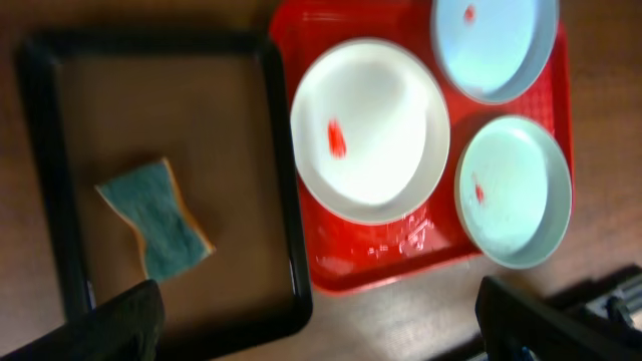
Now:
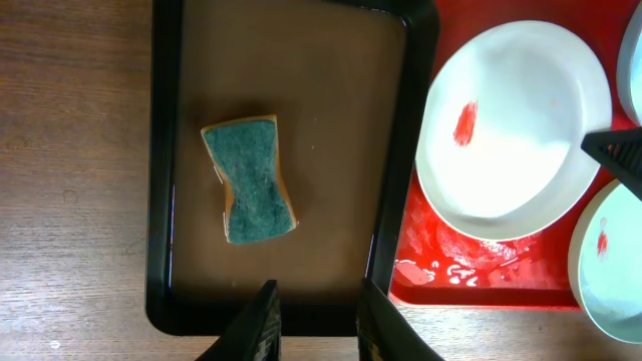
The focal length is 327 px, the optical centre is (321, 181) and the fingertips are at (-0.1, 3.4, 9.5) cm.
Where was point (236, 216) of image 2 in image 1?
[150, 255]
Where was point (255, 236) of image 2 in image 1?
[173, 269]
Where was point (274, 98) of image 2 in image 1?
[161, 144]
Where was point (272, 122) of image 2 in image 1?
[162, 164]
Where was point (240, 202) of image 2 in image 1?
[150, 241]
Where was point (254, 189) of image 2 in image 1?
[160, 226]
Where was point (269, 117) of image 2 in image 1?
[158, 160]
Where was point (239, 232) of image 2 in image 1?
[156, 269]
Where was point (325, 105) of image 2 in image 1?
[209, 140]
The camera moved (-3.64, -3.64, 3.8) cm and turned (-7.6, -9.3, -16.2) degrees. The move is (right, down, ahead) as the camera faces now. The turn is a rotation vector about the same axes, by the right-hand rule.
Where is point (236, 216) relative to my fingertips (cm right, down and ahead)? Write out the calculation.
In image 1: (150, 255)
Lens distortion: small
Without the rotation = (150, 255) rotated by (7.6, 9.3, 16.2) degrees = (207, 168)
Shift in y = 168 - 216 = -48 px
Pixels from centre = 168 - 181 = -13 px
Depth = (focal length · move down - pixels from centre · move ahead) / shift = (327 · (-3.64) - (-13) · 3.8) / (-48) = (-1190.28 - (-49.4)) / (-48) = -1140.88 / (-48) = 23.8 cm
Right of the camera = (x - centre x) · depth / focal length = (236 - 321) · 23.8 / 327 = -6.2 cm
Down from the camera = (y - centre y) · depth / focal length = (216 - 181) · 23.8 / 327 = 2.5 cm
From the fingertips = (right, down, depth) - fingertips = (-6.2, 2.5, 23.8) - (-0.1, 3.4, 9.5) = (-6.1, -0.9, 14.3) cm
Is that point where the fingertips would close? no
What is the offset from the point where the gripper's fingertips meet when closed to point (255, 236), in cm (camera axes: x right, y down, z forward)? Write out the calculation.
In image 1: (173, 269)
Lens distortion: small
Without the rotation = (173, 269) rotated by (7.6, 9.3, 16.2) degrees = (223, 187)
Shift in y = 187 - 236 = -49 px
Pixels from centre = 187 - 181 = 6 px
Depth = (focal length · move down - pixels from centre · move ahead) / shift = (327 · (-3.64) - 6 · 3.8) / (-49) = (-1190.28 - 22.8) / (-49) = -1213.08 / (-49) = 24.8 cm
Right of the camera = (x - centre x) · depth / focal length = (255 - 321) · 24.8 / 327 = -5.0 cm
Down from the camera = (y - centre y) · depth / focal length = (236 - 181) · 24.8 / 327 = 4.2 cm
From the fingertips = (right, down, depth) - fingertips = (-5.0, 4.2, 24.8) - (-0.1, 3.4, 9.5) = (-4.9, 0.8, 15.3) cm
Is that point where the fingertips would close? no
